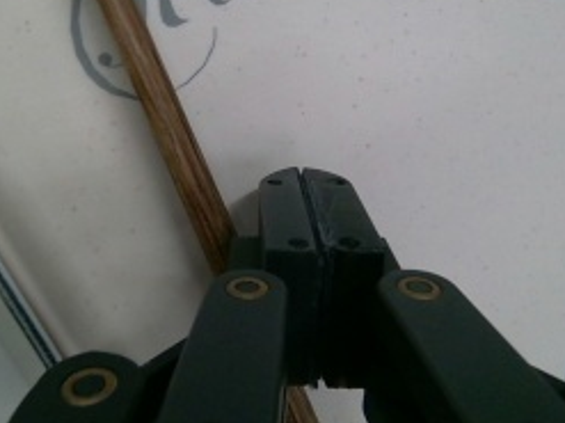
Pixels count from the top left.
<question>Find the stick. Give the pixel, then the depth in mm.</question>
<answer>(154, 101), 95 millimeters</answer>
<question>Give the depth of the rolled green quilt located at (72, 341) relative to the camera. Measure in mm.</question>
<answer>not visible</answer>
